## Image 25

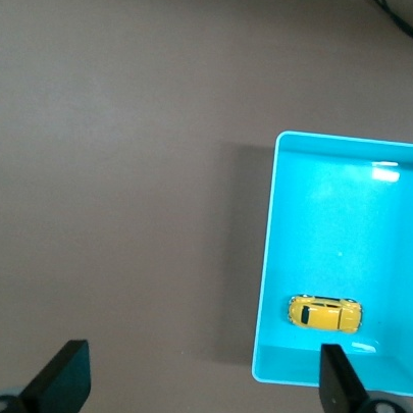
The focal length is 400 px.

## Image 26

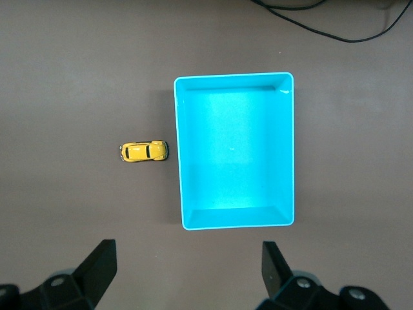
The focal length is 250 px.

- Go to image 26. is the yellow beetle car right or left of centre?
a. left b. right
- a. left
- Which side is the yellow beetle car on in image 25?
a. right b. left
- a. right
